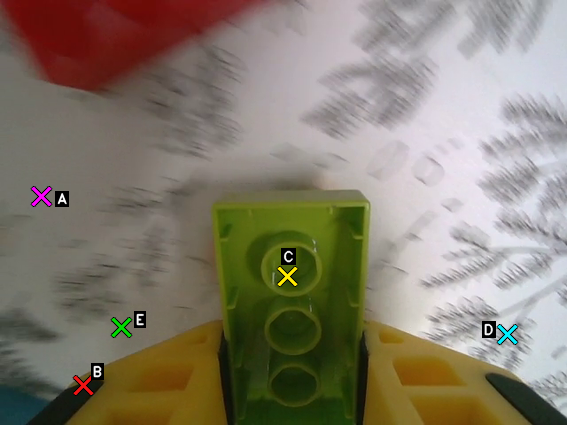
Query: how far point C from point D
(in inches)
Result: 2.8
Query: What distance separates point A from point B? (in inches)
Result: 2.2
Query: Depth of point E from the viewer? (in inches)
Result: 4.0
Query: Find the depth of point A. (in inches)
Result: 3.6
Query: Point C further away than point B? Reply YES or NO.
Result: YES.
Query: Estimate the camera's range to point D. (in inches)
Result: 4.1
